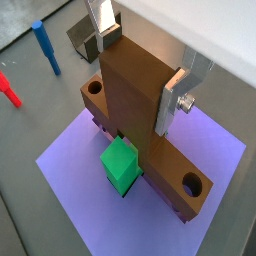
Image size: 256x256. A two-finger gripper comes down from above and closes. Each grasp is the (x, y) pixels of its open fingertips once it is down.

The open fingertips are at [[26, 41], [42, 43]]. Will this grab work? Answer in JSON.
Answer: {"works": false, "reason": "finger_hits_object"}

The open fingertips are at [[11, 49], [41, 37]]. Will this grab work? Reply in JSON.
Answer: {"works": false, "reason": "finger_hits_object"}

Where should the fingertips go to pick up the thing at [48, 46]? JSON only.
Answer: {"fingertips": [[34, 47], [53, 36]]}

